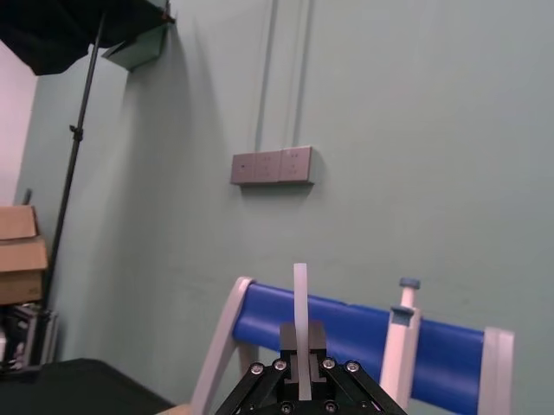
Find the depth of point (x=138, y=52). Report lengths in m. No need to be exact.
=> 1.46 m, roughly.
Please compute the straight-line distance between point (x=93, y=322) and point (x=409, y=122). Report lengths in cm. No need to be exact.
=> Around 141 cm, point to point.
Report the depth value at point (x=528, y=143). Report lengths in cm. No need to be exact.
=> It's 61 cm away.
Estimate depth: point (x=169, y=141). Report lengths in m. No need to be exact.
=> 1.30 m from the camera.
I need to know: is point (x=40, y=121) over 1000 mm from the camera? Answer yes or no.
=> Yes
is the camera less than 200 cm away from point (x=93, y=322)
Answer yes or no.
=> Yes
